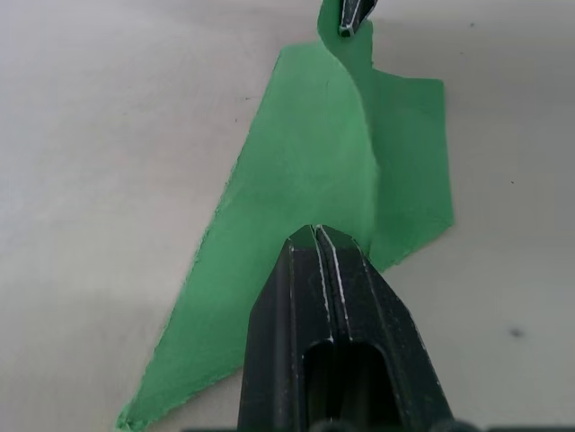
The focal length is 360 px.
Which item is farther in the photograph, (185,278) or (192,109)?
(192,109)

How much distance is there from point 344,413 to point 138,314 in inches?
2.32

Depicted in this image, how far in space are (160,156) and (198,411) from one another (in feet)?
0.289

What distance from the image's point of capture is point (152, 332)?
8.8 cm

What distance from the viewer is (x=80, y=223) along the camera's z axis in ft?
0.364

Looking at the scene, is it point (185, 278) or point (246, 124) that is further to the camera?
point (246, 124)

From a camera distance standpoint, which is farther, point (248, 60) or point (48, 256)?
point (248, 60)

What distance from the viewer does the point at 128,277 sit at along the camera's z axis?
0.331ft

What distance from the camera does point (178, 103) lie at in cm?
14.8

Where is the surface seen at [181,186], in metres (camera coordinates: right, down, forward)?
(-0.036, -0.010, 0.120)

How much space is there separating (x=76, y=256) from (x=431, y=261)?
106mm

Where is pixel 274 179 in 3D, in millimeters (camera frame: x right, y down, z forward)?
(-4, -11, 114)

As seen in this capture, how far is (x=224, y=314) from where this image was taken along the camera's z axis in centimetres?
8.8

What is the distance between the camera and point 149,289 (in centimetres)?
9.7

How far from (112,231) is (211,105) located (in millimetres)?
66

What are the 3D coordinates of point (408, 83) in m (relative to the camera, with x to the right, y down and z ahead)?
(0.050, -0.055, 0.147)

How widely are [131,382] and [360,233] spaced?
69 mm

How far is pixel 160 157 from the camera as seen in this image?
0.423 feet

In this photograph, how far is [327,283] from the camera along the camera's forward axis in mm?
68

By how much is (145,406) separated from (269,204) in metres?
0.061

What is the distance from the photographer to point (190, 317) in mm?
88
